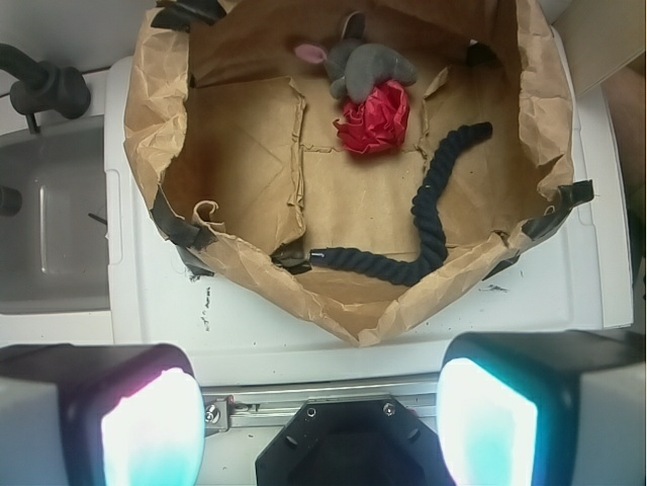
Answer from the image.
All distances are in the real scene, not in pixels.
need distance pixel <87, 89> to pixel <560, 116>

37.9cm.

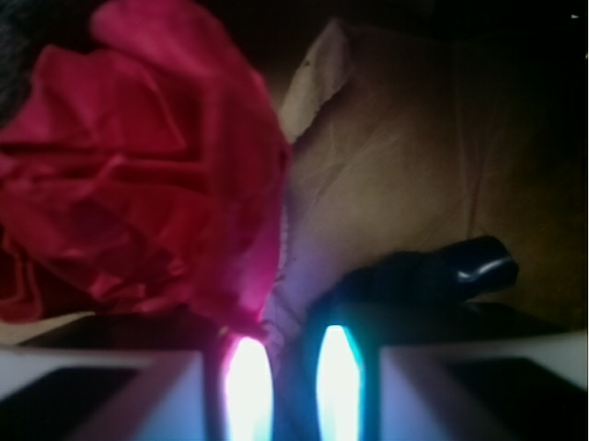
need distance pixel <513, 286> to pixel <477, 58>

5.4cm.

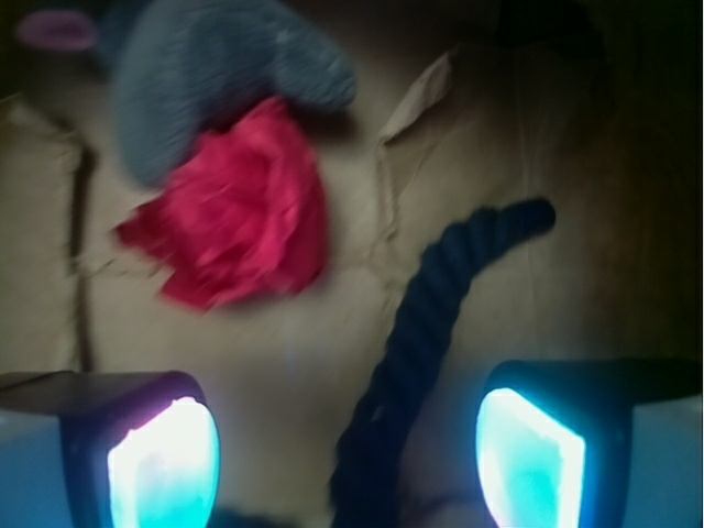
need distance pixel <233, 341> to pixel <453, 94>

10.6cm.

